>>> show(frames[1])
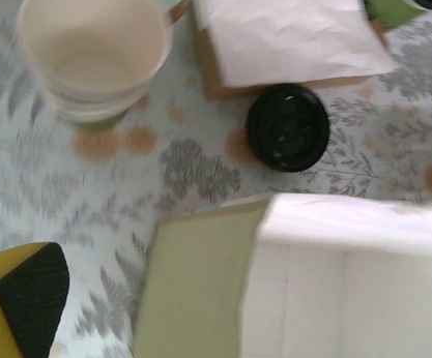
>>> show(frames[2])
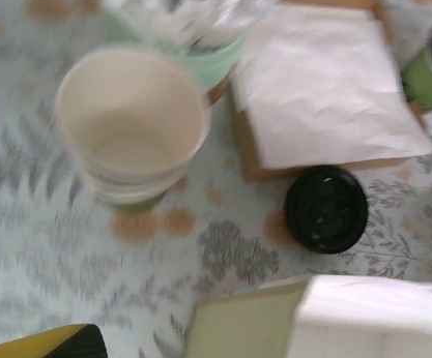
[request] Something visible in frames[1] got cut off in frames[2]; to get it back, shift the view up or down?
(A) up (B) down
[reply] B
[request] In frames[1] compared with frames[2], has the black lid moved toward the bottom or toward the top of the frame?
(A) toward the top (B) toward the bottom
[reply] A
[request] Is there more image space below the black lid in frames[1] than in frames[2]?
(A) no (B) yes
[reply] B
